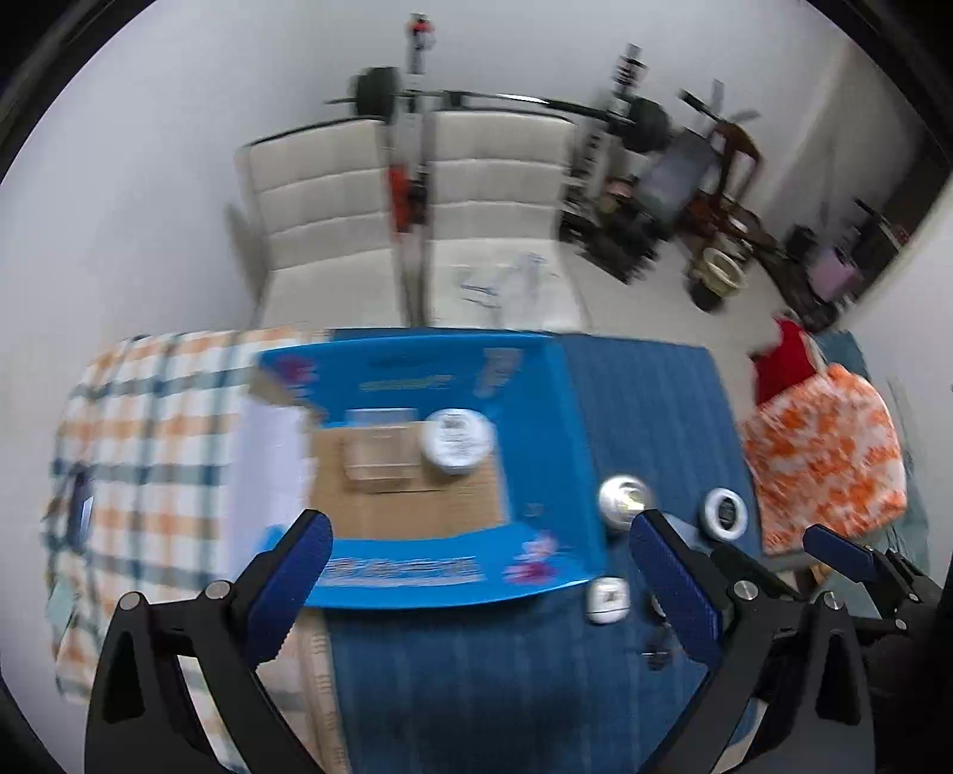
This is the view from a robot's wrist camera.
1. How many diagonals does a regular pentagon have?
A regular pentagon has five diagonals.
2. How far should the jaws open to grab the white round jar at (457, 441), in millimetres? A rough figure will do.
The white round jar at (457, 441): about 81 millimeters.
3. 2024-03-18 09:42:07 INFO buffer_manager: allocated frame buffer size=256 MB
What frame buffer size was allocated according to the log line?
The allocated frame buffer size was 256 MB.
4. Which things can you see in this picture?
There are two white chairs, a barbell on a rack, an open blue box holding a clear container and a round white-lidded one, a few small round items, table cloths, an orange and white patterned item and gripper fingers.
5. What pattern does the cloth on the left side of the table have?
A checked plaid pattern
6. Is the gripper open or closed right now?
The gripper is open, with its fingers spread apart.
